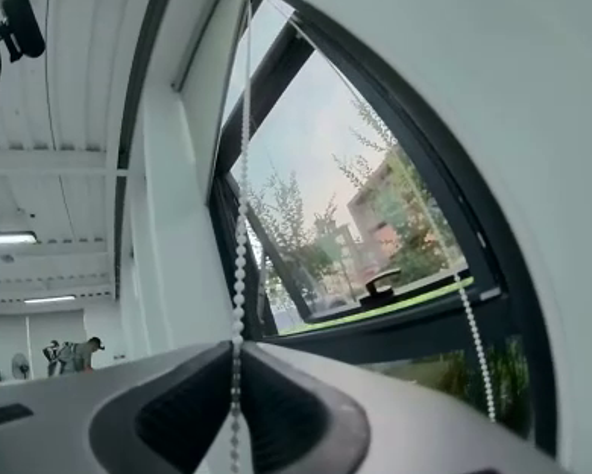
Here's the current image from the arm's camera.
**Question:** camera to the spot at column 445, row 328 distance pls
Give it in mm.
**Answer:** Approx. 373 millimetres

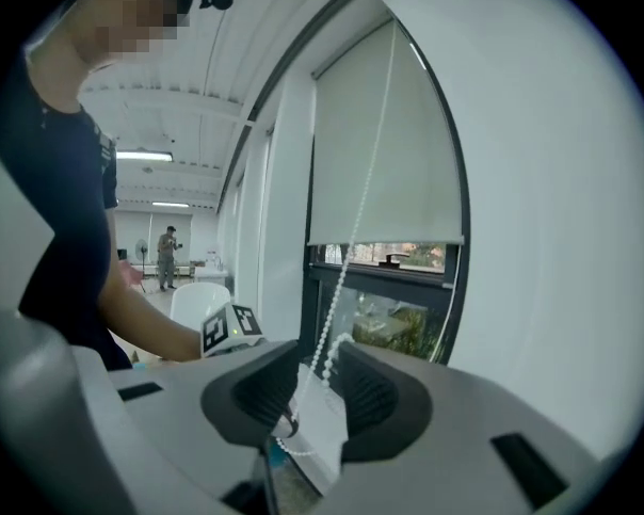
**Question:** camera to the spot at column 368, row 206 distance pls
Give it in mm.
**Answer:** Approx. 580 millimetres

